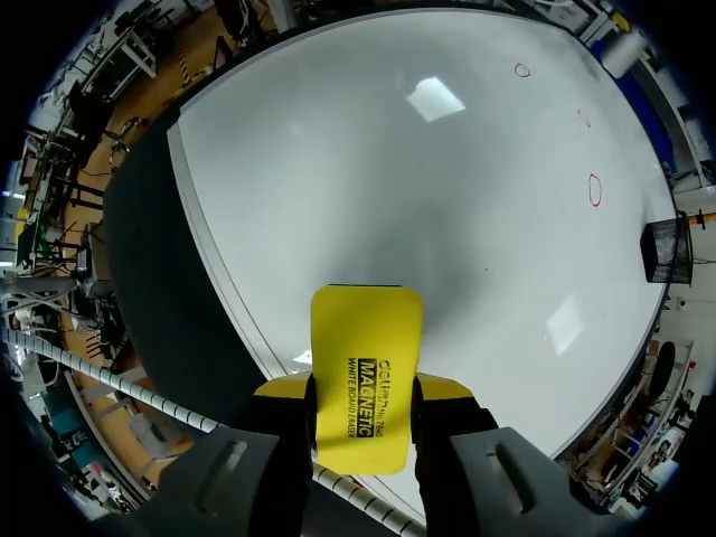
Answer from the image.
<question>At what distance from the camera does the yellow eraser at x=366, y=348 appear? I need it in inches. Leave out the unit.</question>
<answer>3.5</answer>
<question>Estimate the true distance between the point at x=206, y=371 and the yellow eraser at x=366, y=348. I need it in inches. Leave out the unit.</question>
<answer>6.2</answer>
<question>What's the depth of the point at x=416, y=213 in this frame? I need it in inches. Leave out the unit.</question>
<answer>6.0</answer>
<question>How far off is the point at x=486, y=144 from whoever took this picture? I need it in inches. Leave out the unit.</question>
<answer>5.9</answer>
